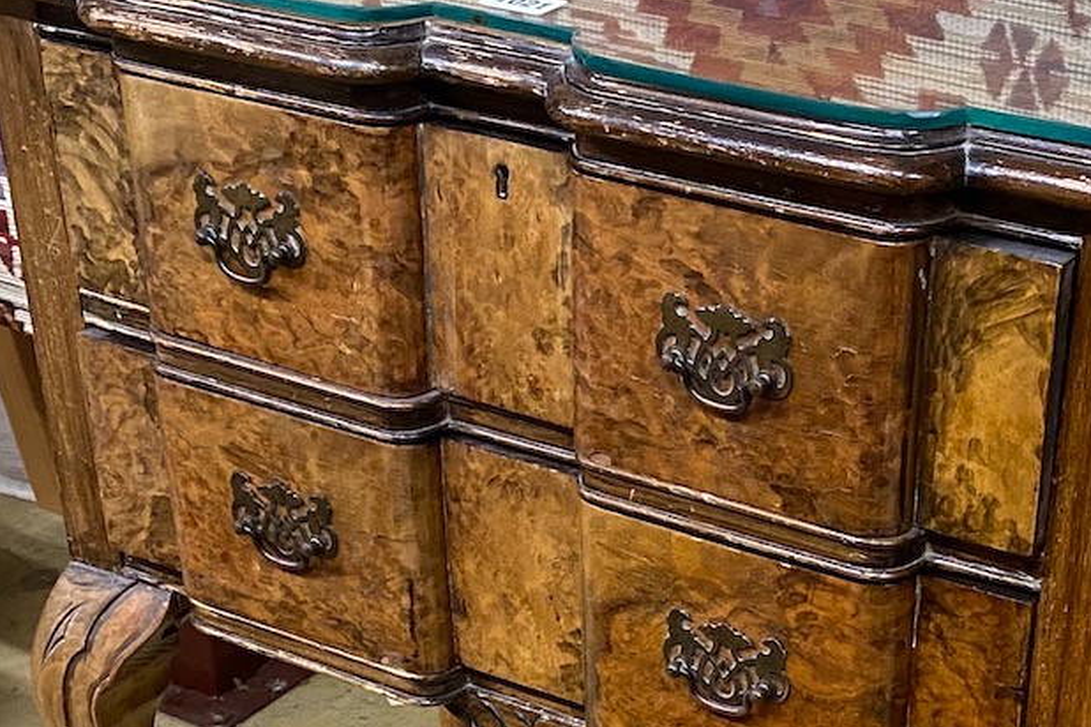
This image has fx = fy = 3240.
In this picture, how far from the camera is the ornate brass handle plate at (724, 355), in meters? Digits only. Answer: 1.49
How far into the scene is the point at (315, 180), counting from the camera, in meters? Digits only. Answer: 1.58
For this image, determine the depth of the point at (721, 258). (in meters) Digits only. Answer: 1.47
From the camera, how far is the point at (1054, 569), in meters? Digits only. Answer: 1.48
